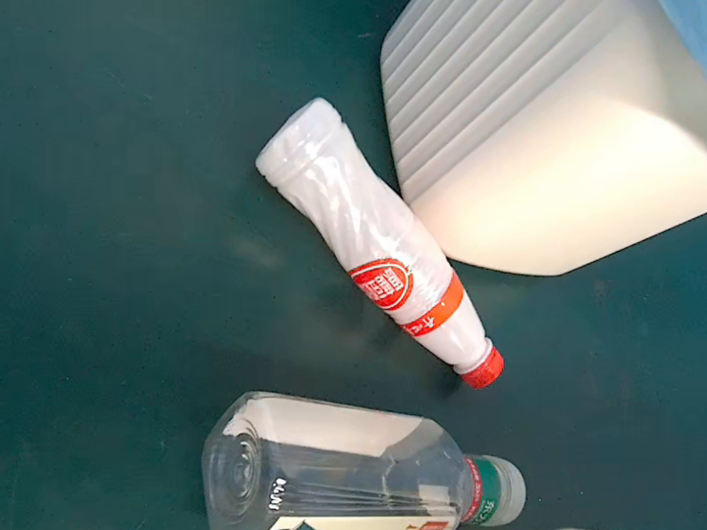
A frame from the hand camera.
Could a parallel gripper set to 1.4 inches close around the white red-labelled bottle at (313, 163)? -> no
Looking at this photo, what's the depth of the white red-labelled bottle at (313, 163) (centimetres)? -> around 33.4 centimetres
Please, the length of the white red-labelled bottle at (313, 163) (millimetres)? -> around 204 millimetres
